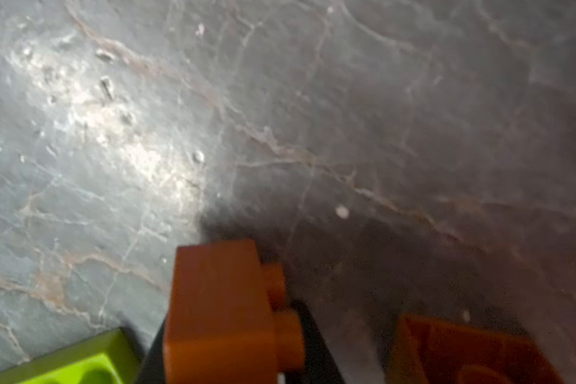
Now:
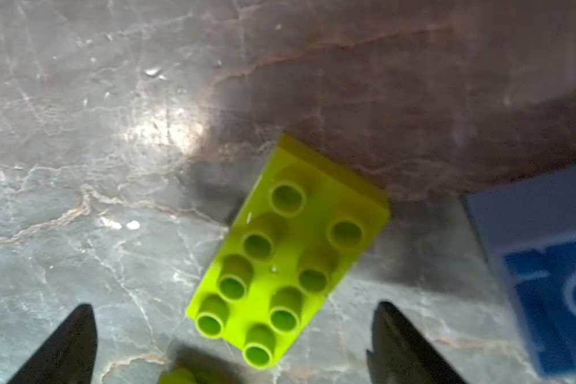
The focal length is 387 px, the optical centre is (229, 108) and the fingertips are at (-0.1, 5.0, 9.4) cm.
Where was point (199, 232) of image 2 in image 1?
[1, 347]
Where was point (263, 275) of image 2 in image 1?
out of view
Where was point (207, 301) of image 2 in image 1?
out of view
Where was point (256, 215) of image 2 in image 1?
out of view
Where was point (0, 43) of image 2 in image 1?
out of view
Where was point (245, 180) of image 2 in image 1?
[68, 340]
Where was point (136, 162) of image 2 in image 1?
out of view
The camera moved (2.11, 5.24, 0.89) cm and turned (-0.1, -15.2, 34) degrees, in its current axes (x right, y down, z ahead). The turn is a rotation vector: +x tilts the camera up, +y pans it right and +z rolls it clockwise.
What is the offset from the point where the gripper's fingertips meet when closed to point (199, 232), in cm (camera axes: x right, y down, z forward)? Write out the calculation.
In image 1: (1, 347)
Lens distortion: small
Corrected for the turn = (1, 347) rotated by (0.1, 15.2, -34) degrees = (272, 384)
Parallax in y = 384 - 232 = 152 px
Pixels from centre = 384 - 108 = 276 px
Depth = (focal length * move down - pixels from centre * move ahead) / parallax = (387 * 5.24 - 276 * 0.89) / 152 = (2027.88 - 245.64) / 152 = 1782.24 / 152 = 11.7 cm
Right of the camera ≈ -0.9 cm
Down from the camera ≈ 3.5 cm
Offset = (right, down, depth) - fingertips = (-0.9, 3.5, 11.7) - (-0.1, 5.0, 9.4) = (-0.8, -1.5, 2.3) cm
Would closing now pinch that exact spot? no
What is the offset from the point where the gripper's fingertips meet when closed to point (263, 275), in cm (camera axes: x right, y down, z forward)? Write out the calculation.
In image 1: out of view, so can't triangulate
Estimated depth ≈ 10.6 cm
Right of the camera ≈ 0.9 cm
Down from the camera ≈ 4.3 cm
Offset = (right, down, depth) - fingertips = (0.9, 4.3, 10.6) - (-0.1, 5.0, 9.4) = (1.0, -0.7, 1.2) cm
Would closing now pinch that exact spot? maybe
